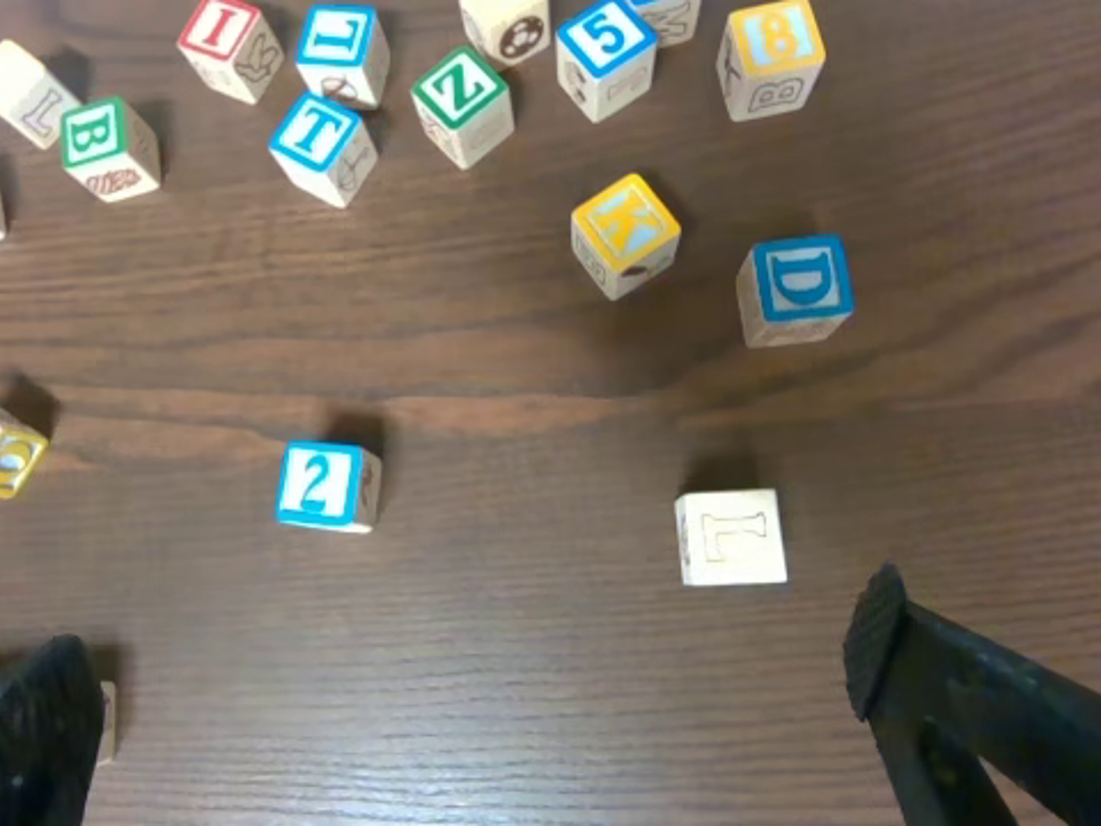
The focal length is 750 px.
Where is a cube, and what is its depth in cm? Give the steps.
Pixel: (797, 301)
Endpoints: (787, 241), (803, 343)
Size in pixels = √((803 - 787)² + (343 - 241)²) = 103 px
True size ≈ 3.8 cm
Distance from the camera = focal length · true size / size in pixels = 750 · 3.8 / 103 = 27.7 cm
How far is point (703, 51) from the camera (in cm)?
31.8
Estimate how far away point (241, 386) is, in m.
0.318
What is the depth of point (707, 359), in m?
0.289
